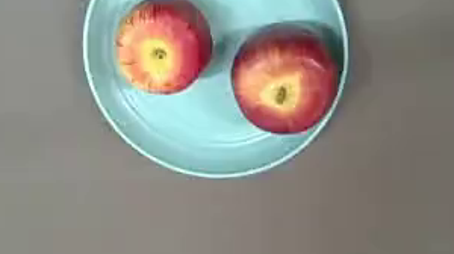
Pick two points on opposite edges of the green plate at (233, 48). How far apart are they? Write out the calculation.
Actual size ≈ 20.1 cm
Endpoints: (83, 48), (347, 48)
Apparent size = 347 − 83 = 264 px
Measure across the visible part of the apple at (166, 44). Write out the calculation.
Actual size ≈ 6.6 cm
Endpoints: (115, 44), (211, 44)
Apparent size = 211 − 115 = 96 px
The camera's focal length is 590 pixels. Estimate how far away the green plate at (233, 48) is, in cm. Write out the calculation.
Distance = focal length × actual size ÷ apparent size = 590 × 20.1 ÷ 264 = 44.9 cm
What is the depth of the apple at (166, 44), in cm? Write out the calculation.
Distance = focal length × actual size ÷ apparent size = 590 × 6.6 ÷ 96 = 40.6 cm
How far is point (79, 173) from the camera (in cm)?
51.1
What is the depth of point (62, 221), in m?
0.529
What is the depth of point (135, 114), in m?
0.477
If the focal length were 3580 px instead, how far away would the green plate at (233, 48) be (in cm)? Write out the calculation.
Distance = focal length × actual size ÷ apparent size = 3580 × 20.1 ÷ 264 = 272.6 cm
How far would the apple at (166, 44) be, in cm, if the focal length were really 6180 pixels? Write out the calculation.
Distance = focal length × actual size ÷ apparent size = 6180 × 6.6 ÷ 96 = 424.9 cm
